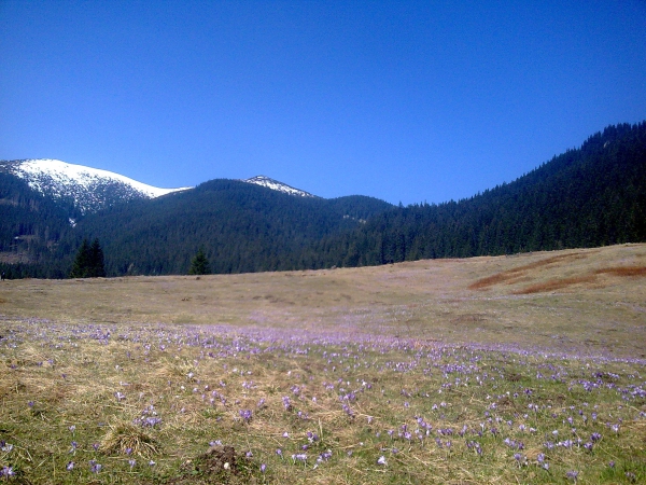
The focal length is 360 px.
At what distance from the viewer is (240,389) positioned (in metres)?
7.13

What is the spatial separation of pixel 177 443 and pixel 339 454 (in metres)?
2.27

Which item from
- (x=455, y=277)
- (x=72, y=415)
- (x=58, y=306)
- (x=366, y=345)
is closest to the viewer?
(x=72, y=415)

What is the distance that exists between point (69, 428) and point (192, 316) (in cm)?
2315

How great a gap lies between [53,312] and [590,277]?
1986 inches

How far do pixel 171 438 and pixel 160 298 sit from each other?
38231 mm

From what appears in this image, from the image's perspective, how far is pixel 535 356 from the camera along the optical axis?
13055 mm

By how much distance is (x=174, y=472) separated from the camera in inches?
165

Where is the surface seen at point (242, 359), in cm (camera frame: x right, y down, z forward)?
(-213, 311, 945)

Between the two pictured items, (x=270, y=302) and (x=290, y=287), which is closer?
(x=270, y=302)

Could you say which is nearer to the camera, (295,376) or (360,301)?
(295,376)

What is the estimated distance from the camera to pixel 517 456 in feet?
16.2

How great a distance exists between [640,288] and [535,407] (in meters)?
34.1

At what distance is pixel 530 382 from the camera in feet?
29.6

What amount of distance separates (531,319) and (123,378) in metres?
26.3

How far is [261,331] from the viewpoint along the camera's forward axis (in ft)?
62.3

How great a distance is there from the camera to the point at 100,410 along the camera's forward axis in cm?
550

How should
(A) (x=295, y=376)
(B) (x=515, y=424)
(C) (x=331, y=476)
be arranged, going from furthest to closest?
(A) (x=295, y=376), (B) (x=515, y=424), (C) (x=331, y=476)

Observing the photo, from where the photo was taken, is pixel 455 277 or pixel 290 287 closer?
pixel 290 287

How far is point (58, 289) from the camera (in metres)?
40.7

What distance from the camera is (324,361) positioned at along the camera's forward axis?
10750 mm

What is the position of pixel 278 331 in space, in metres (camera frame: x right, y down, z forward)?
(-2.48, 4.93, 19.72)

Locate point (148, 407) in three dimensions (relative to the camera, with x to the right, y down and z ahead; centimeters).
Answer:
(-286, 270, 581)
